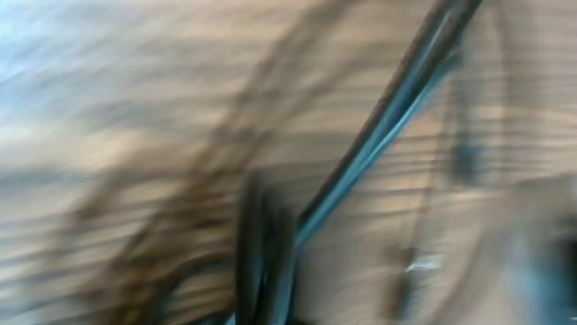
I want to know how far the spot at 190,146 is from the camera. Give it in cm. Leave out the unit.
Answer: 14.1
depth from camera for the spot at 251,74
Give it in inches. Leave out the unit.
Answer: 6.0
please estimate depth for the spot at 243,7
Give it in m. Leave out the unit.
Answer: 0.145
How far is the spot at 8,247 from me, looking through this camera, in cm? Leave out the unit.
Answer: 10.7
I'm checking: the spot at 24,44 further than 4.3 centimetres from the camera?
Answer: Yes
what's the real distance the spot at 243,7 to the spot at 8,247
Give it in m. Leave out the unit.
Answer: 0.087
